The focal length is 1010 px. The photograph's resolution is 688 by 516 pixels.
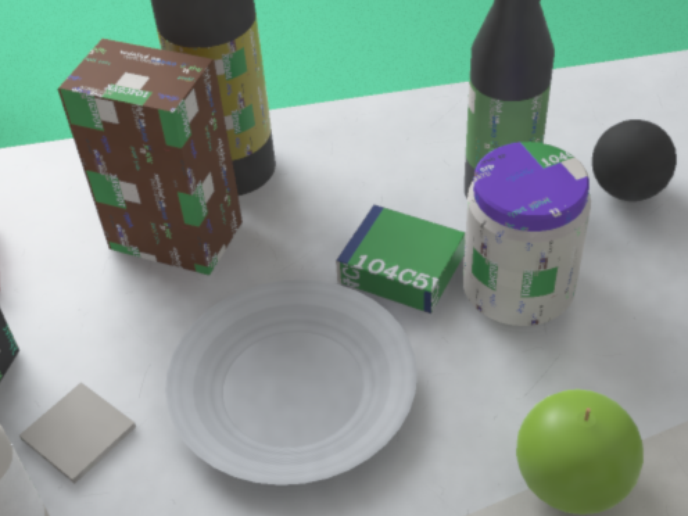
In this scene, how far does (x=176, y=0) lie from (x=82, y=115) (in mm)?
105

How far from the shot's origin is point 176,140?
2.250ft

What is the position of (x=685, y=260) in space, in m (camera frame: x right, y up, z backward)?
(0.260, -0.002, -0.773)

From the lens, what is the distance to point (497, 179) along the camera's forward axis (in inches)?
26.77

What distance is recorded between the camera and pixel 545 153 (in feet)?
2.282

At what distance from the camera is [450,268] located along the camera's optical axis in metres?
0.759

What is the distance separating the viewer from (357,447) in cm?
65.6

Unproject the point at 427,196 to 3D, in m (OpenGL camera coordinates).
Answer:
(0.069, 0.051, -0.835)

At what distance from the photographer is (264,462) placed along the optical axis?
2.147ft

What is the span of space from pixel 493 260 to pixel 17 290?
0.371 meters

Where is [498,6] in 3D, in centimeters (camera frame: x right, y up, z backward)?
(10.6, 17.3, -69.9)

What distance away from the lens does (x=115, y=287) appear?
2.567 feet

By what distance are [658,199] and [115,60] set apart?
43.8cm

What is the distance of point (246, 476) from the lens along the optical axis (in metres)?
0.640

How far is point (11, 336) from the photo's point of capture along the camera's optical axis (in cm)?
72.9

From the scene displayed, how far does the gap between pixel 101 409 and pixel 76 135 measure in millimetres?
196
